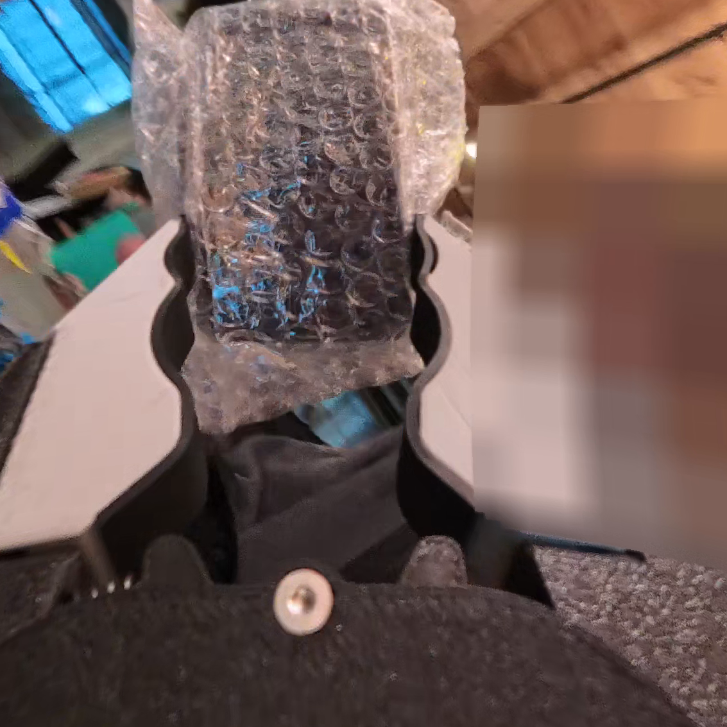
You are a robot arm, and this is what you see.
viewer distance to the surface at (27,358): 8.3cm
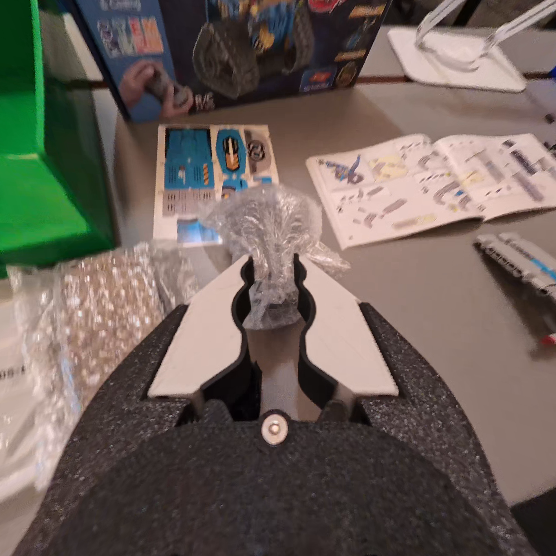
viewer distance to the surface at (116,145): 25.7cm
